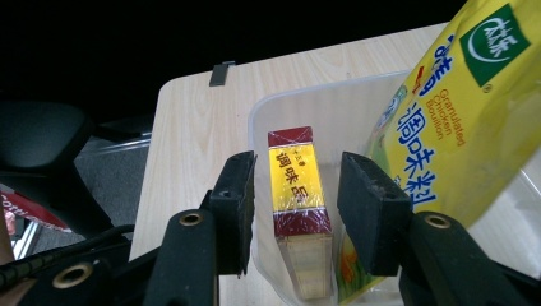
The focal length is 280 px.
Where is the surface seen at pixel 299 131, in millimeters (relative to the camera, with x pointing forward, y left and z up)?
(143, -15, 11)

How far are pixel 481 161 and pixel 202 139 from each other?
27.0 cm

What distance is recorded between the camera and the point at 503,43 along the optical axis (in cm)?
9.8

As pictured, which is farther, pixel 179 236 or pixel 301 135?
pixel 301 135

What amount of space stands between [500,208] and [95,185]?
4.247 ft

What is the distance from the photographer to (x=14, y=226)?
1016 mm

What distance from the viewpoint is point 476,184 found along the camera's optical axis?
10.6 cm

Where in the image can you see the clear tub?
(268, 115)

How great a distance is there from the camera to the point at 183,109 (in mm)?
358

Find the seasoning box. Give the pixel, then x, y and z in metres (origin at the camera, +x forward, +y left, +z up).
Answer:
(296, 191), at (0.122, -0.012, -0.017)

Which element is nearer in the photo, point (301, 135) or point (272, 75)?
point (301, 135)

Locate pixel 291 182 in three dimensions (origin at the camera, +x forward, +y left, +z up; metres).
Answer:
(0.125, -0.010, -0.013)

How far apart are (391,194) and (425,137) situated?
0.227 ft

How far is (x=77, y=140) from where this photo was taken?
11.50 inches

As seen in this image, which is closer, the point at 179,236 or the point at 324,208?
the point at 179,236

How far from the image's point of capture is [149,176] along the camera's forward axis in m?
0.299

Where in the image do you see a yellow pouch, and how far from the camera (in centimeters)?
(459, 109), 11.1 centimeters

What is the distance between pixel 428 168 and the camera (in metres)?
0.122

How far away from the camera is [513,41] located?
9.5 cm

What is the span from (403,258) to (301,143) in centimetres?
7.6
